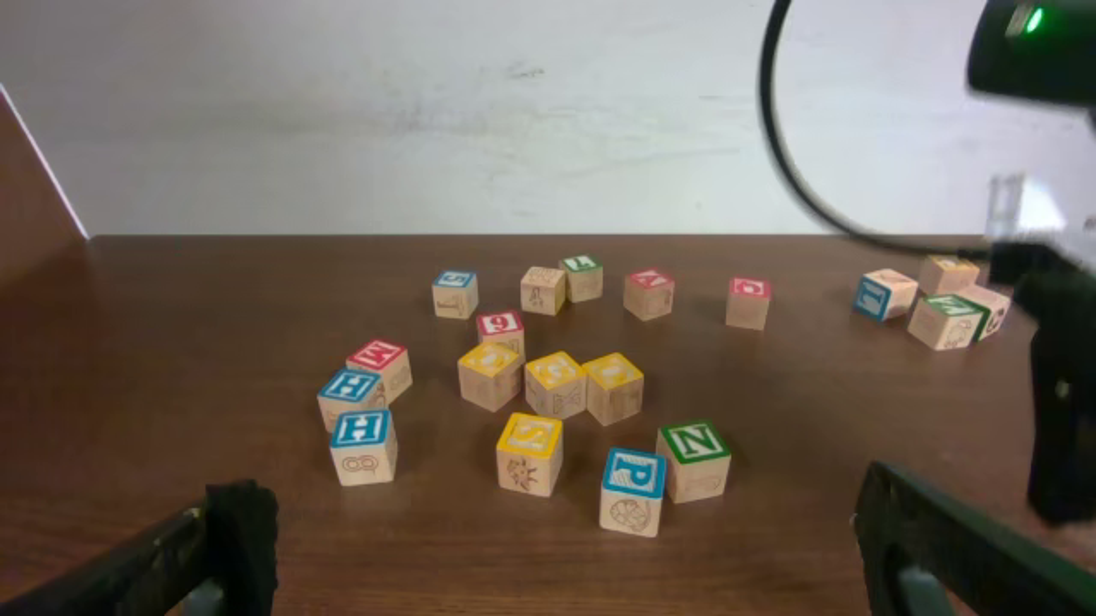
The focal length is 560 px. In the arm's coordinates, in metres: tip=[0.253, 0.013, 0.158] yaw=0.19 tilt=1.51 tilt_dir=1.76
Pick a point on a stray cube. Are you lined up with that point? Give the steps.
Stray cube: pixel (634, 481)
Where the gripper would land if lowered straight down: below the picture
Error right in the picture ≈ 0.042 m
Error up in the picture ≈ 0.132 m
Picture right, in the arm's axes = (cos(yaw), sin(yaw)) = (cos(0.19), sin(0.19)) = (0.982, 0.189)
Picture up, in the arm's axes = (-sin(yaw), cos(yaw)) = (-0.189, 0.982)
Move = error right × picture right + error up × picture up = 0.042 × (0.982, 0.189) + 0.132 × (-0.189, 0.982) = (0.016, 0.138) m
Goal = tip + move = (0.253, 0.013) + (0.016, 0.138) = (0.269, 0.151) m
Length of the move = √(0.016² + 0.138²) = 0.139 m
Lined up (within 0.02 m)? 0.139 ≥ 0.02, so no
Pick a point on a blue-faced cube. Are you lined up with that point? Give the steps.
Blue-faced cube: pixel (363, 437)
Where the gripper would land if lowered straight down: below the picture
Error right in the picture ≈ -0.103 m
Error up in the picture ≈ 0.164 m
Picture right, in the arm's axes = (cos(yaw), sin(yaw)) = (cos(0.19), sin(0.19)) = (0.982, 0.189)
Picture up, in the arm's axes = (-sin(yaw), cos(yaw)) = (-0.189, 0.982)
Move = error right × picture right + error up × picture up = -0.103 × (0.982, 0.189) + 0.164 × (-0.189, 0.982) = (-0.132, 0.142) m
Goal = tip + move = (0.253, 0.013) + (-0.132, 0.142) = (0.121, 0.155) m
Length of the move = √((-0.132)² + 0.142²) = 0.194 m
Lined up (within 0.02 m)? 0.194 ≥ 0.02, so no
